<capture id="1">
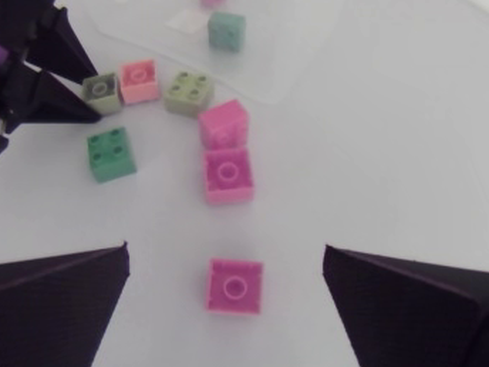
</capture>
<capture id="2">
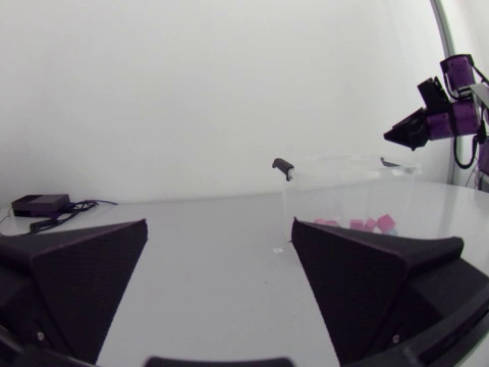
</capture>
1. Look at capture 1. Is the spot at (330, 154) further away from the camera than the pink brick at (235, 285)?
yes
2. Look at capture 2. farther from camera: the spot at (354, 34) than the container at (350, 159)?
yes
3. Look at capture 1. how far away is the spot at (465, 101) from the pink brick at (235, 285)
Just about 31.3 cm.
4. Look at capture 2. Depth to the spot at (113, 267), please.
Estimated at 7.1 cm.
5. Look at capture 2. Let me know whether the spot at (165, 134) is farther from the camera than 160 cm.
no
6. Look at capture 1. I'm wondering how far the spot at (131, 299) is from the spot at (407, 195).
My estimate is 21.6 cm.
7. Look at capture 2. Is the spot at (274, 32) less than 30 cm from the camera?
no
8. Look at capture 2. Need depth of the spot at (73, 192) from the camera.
About 70.9 cm from the camera.
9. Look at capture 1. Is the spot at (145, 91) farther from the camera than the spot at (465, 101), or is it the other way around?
The spot at (465, 101) is more distant.
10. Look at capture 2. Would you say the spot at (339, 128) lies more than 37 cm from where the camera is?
yes
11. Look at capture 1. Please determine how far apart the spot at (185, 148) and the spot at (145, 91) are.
Just about 6.2 cm.
